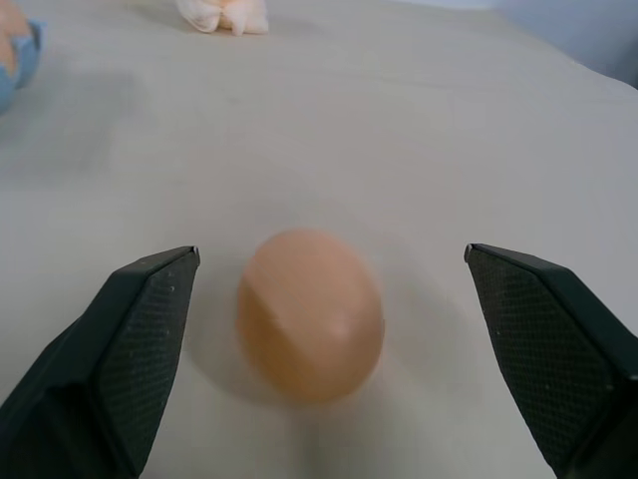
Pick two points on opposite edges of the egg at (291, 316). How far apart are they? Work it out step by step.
Actual size ≈ 4.2 cm
Opposite edges: (237, 316), (383, 316)
Size in the image = 383 - 237 = 146 px
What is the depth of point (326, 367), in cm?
10.1
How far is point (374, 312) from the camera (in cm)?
11.2
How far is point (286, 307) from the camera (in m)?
0.102
